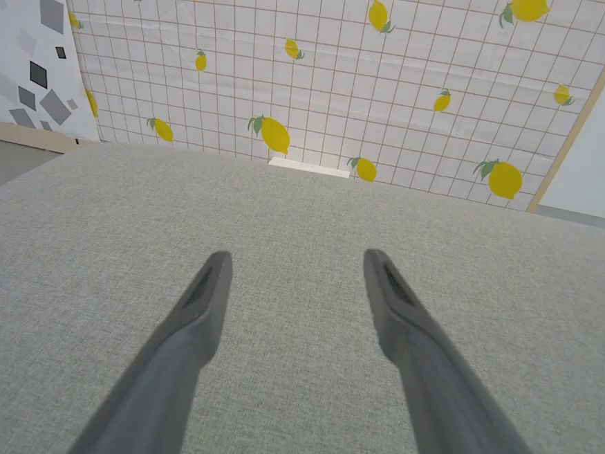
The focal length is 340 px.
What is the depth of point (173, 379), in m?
0.071
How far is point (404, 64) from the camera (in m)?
0.742
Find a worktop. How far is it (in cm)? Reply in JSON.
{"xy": [293, 201], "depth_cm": 33.9}
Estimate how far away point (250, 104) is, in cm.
87.9
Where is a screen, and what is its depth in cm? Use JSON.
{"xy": [329, 68], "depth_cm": 78.4}
